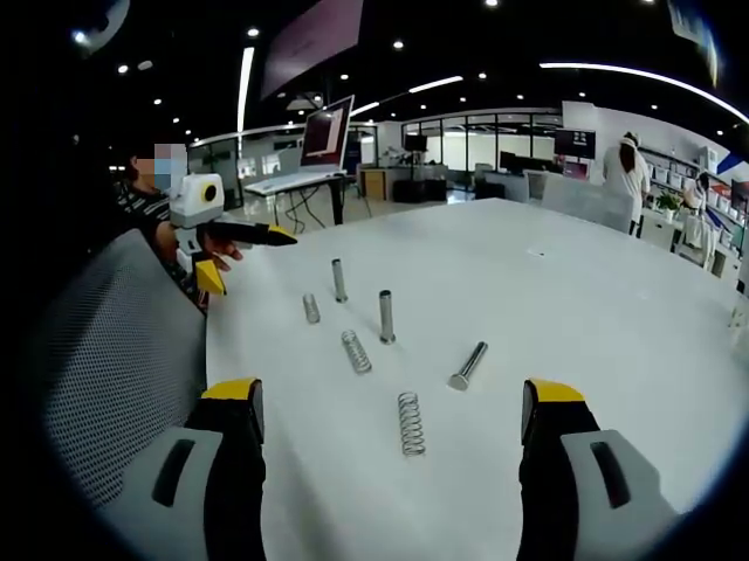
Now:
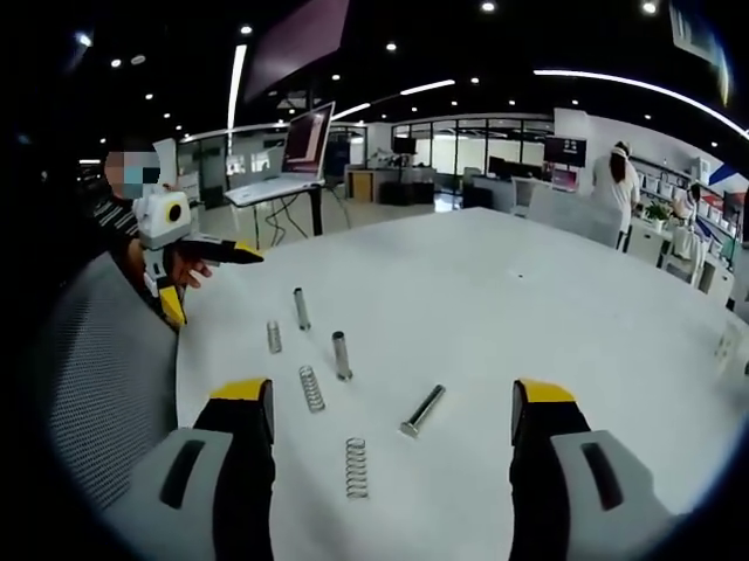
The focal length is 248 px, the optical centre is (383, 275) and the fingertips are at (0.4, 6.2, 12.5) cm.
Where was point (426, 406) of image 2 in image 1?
[473, 359]
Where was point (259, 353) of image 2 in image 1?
[294, 326]
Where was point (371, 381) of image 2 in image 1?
[413, 344]
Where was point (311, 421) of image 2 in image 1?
[359, 381]
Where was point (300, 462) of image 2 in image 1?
[349, 423]
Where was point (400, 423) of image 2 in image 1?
[450, 376]
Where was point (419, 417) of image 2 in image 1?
[468, 370]
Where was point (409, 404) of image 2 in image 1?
[453, 361]
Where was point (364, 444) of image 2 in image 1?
[416, 398]
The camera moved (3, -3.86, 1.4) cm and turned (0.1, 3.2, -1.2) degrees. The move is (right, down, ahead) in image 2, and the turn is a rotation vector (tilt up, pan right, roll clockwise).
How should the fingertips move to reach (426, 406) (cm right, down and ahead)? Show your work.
Match in image 1: (473, 359)
Lens distortion: too large to triangulate
Depth by eye ≈ 20.4 cm
Right of the camera ≈ 3.9 cm
Down from the camera ≈ 12.1 cm
Offset = (right, down, depth) - fingertips = (3.9, 12.1, 20.4) - (0.4, 6.2, 12.5) = (3.5, 5.9, 7.9) cm
If I closed now, would that point be between the fingertips? no
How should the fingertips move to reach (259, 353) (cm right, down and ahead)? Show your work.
Match in image 1: (294, 326)
Lens distortion: too large to triangulate
Depth by eye ≈ 26.9 cm
Right of the camera ≈ -15.5 cm
Down from the camera ≈ 9.7 cm
Offset = (right, down, depth) - fingertips = (-15.5, 9.7, 26.9) - (0.4, 6.2, 12.5) = (-15.9, 3.5, 14.4) cm
If I closed now, would that point be between the fingertips? no
